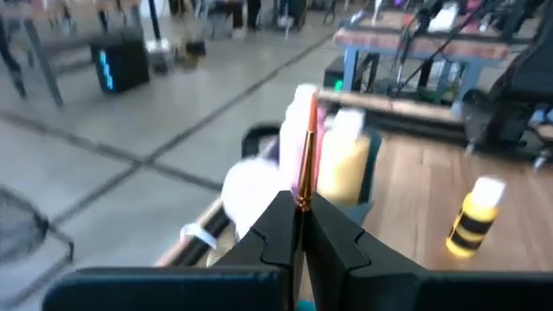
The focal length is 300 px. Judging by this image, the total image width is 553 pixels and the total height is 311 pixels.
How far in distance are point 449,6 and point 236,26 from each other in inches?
172.44

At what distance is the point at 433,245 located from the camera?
1.237 feet

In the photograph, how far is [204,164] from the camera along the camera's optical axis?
2078mm

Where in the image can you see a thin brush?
(303,166)

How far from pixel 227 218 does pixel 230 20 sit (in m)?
5.440

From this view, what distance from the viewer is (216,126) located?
101.94 inches

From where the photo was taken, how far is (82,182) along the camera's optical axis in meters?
1.885

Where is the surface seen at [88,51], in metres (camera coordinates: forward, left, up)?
(3.423, 2.172, 1.199)

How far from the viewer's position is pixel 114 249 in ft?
4.699

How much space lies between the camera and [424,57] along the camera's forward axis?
1.425m

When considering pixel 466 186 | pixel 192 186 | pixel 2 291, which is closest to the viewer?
pixel 466 186

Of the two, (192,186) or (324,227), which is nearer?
(324,227)

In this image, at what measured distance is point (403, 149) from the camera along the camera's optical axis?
573mm

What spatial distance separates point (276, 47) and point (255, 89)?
1.877m

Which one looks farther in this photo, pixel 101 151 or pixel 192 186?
pixel 101 151

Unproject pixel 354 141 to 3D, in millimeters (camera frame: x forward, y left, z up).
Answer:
(314, -81, 15)

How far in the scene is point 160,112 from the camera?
111.34 inches

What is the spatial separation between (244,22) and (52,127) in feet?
12.352
